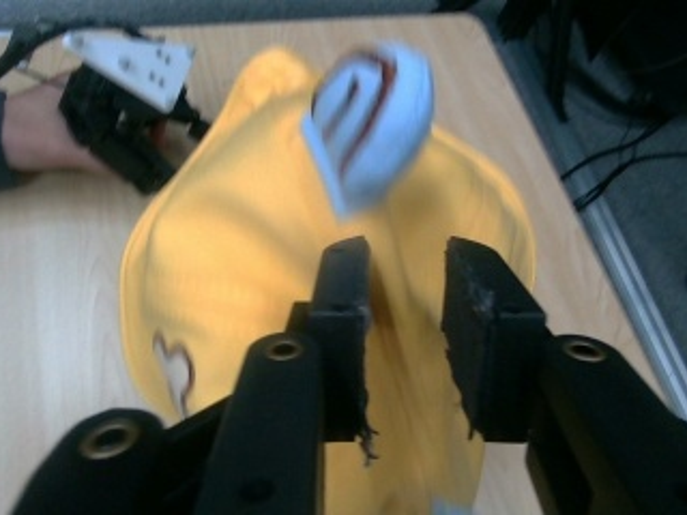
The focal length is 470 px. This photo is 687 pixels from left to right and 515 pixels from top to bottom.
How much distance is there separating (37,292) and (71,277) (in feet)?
0.086

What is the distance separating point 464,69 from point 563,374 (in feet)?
1.838

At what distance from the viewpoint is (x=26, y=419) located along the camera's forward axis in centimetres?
34.2

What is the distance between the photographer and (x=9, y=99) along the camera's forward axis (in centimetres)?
35.8

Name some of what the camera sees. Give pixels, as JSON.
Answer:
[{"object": "cap", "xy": [230, 282]}]

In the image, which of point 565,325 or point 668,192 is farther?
point 668,192

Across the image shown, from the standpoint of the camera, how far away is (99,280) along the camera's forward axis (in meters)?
0.387

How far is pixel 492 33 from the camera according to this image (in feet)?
4.863

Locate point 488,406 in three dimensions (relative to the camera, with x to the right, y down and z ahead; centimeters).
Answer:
(2.5, 2.5, 7.8)

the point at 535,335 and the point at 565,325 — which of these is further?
the point at 565,325

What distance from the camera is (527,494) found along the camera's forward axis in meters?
0.381

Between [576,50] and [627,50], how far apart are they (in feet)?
0.669

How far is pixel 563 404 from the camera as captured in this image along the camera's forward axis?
0.201ft

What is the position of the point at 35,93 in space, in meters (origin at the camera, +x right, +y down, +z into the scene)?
(-0.231, -0.124, 0.356)

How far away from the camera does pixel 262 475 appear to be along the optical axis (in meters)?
0.050

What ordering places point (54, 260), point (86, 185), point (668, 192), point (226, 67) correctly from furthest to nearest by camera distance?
point (668, 192) → point (226, 67) → point (86, 185) → point (54, 260)

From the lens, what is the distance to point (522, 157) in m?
0.519

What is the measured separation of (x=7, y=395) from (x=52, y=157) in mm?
180
